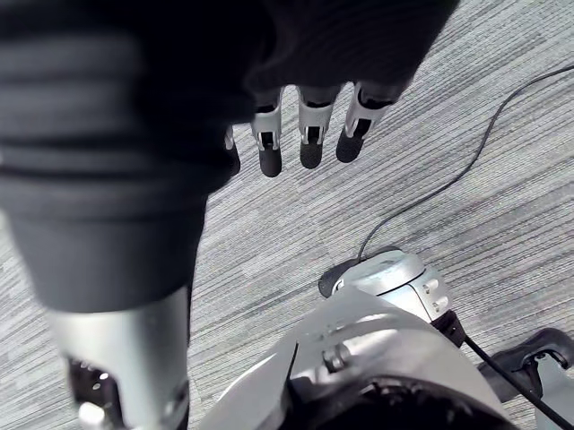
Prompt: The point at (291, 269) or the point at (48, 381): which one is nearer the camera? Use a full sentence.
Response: In this photo, of the point at (291, 269) and the point at (48, 381), the one closer to the camera is the point at (291, 269).

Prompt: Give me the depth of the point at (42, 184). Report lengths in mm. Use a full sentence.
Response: The point at (42, 184) has a depth from the camera of 51 mm.

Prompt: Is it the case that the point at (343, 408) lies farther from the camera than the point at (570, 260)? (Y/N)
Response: N.

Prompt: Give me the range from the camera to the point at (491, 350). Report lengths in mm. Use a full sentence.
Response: Seen from the camera, the point at (491, 350) lies at a depth of 500 mm.

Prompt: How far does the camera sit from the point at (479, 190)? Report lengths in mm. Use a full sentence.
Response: The point at (479, 190) is at a depth of 498 mm.

